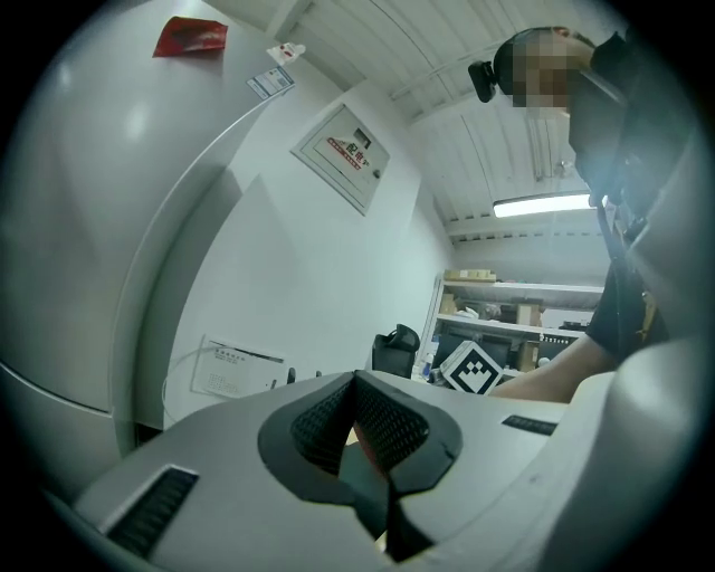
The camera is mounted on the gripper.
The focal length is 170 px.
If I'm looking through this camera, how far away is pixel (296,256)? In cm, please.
64.0 cm
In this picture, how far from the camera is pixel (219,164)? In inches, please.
16.1 in
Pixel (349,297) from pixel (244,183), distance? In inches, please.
29.5 in
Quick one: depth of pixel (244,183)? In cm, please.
62.9 cm
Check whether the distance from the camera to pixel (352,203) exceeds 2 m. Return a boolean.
false
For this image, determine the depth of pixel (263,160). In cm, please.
51.3 cm
